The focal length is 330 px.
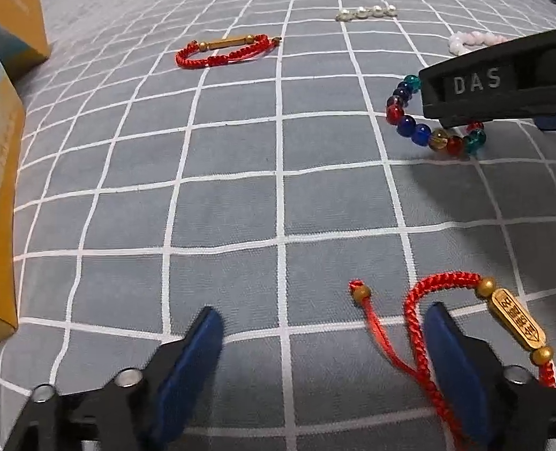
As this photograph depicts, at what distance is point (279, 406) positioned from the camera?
93mm

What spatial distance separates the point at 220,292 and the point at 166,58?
20.9cm

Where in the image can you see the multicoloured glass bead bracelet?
(411, 126)

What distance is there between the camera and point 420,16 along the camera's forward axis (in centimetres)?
25.0

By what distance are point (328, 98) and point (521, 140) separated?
11.7 cm

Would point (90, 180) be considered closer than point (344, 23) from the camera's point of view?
Yes

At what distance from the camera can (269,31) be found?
243mm

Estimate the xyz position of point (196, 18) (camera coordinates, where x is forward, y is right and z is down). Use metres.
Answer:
(0.292, -0.093, -0.216)

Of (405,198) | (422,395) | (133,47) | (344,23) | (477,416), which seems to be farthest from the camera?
(133,47)

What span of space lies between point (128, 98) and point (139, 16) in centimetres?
24.6

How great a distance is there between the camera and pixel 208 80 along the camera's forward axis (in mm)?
199

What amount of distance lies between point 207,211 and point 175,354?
0.073 m

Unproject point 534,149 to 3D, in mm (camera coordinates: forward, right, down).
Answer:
(144, 146, -46)

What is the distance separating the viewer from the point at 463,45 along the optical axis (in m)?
0.213

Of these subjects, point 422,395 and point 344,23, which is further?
point 344,23

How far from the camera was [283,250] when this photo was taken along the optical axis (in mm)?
128

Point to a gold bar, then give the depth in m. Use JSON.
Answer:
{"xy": [517, 318], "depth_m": 0.095}

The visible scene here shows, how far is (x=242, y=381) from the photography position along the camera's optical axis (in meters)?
0.099

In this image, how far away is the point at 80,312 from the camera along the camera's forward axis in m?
0.122
